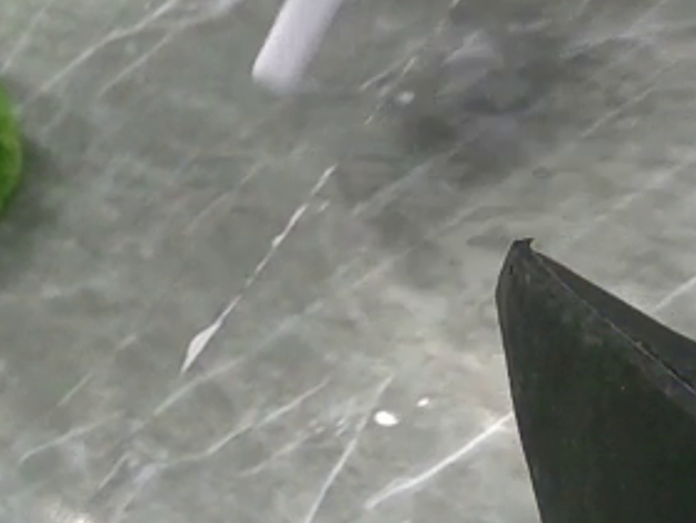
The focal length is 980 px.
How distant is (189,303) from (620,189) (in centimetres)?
18.3

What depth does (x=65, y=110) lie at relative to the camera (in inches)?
19.31

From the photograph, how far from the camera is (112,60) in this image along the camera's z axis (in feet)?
1.625

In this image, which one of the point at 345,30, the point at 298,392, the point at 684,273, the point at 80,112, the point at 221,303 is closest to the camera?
the point at 684,273

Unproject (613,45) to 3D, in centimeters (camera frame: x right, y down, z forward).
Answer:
(11.0, -9.1, 41.1)

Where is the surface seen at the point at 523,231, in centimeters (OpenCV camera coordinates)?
(6.8, -1.2, 38.9)

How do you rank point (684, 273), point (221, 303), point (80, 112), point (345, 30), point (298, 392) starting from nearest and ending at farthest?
point (684, 273), point (298, 392), point (221, 303), point (345, 30), point (80, 112)

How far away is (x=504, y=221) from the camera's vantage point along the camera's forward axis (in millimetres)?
393

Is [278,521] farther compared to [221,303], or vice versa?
[221,303]

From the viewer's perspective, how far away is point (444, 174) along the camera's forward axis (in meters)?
0.410

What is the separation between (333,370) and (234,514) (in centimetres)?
6.6

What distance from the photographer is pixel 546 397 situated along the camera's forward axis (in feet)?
0.433

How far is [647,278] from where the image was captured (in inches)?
14.50

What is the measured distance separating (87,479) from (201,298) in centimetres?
8.7

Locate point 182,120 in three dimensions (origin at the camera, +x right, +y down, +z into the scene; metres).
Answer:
(-0.081, -0.069, 0.465)

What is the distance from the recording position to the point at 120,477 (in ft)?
1.304

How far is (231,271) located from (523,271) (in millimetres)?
290

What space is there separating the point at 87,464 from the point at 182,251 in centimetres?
9.8

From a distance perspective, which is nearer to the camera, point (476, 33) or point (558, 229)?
point (558, 229)

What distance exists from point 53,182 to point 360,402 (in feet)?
0.655

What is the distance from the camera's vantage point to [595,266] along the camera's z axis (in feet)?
1.231

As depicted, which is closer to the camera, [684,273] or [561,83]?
[684,273]

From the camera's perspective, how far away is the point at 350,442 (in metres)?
0.375
